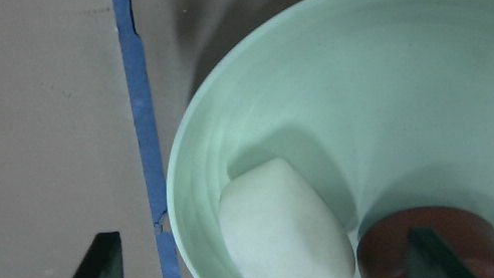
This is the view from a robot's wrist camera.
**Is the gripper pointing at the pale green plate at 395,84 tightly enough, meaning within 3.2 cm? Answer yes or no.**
No.

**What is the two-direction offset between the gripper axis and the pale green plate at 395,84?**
Right 5.5 cm, then up 5.1 cm.

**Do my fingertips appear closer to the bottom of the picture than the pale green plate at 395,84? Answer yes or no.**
Yes.

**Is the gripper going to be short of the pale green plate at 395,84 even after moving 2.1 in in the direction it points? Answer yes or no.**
No.

